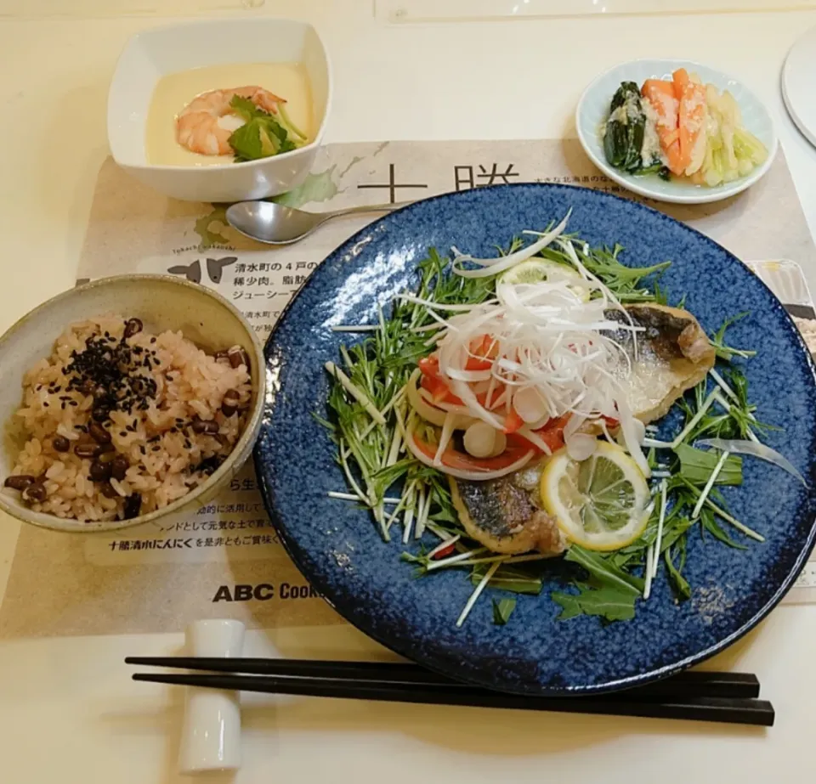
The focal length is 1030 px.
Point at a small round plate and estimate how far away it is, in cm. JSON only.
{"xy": [652, 182], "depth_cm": 45.5}
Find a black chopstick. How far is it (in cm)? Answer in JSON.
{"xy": [451, 692], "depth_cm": 33.8}
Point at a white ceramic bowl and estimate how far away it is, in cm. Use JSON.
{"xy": [201, 53], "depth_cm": 47.7}
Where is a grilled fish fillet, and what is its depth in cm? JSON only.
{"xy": [649, 401], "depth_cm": 38.0}
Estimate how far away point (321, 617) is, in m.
0.364
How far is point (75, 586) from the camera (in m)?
0.372
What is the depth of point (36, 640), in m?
0.364
